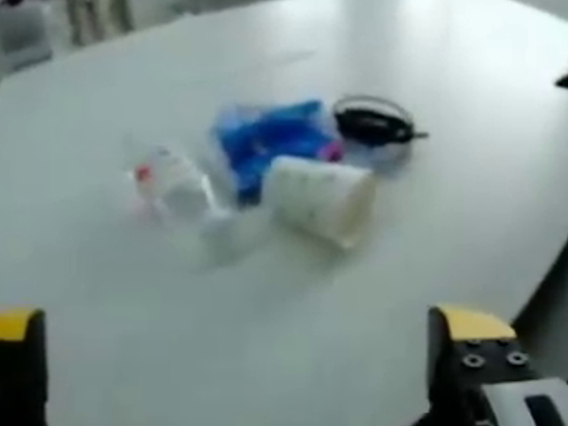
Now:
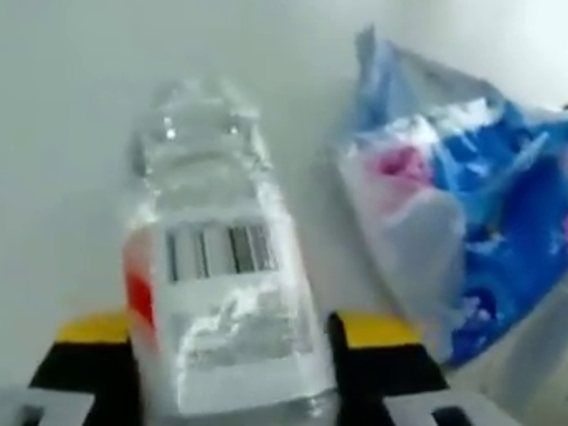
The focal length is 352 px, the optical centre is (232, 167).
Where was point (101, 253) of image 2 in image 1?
[123, 194]
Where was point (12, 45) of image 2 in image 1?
[63, 137]
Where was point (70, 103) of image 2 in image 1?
[103, 155]
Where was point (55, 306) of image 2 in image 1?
[106, 211]
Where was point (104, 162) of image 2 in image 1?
[122, 170]
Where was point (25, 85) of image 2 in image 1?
[78, 152]
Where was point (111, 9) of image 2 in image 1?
[113, 115]
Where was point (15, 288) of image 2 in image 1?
[89, 211]
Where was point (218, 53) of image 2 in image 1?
[166, 127]
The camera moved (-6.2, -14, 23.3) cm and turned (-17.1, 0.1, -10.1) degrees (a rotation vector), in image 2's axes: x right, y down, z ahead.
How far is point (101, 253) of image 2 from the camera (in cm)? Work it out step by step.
Same point in image 1: (123, 194)
Lens distortion: too large to triangulate
Depth ≈ 13.8 cm
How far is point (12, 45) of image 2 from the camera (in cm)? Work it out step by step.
Same point in image 1: (63, 137)
Lens distortion: too large to triangulate
Depth ≈ 24.3 cm
